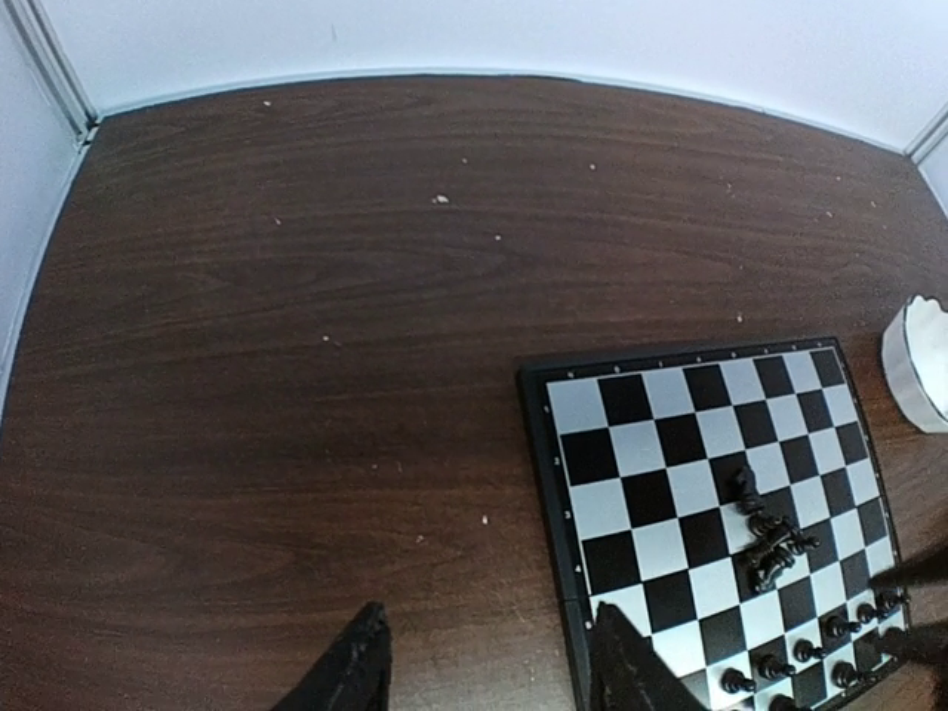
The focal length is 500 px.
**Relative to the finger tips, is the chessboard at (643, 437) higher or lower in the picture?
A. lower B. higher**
B

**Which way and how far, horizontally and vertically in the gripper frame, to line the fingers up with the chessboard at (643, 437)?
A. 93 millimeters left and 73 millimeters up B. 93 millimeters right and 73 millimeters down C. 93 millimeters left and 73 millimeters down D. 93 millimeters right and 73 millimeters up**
B

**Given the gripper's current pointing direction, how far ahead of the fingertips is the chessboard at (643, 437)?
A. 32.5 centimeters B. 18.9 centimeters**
B

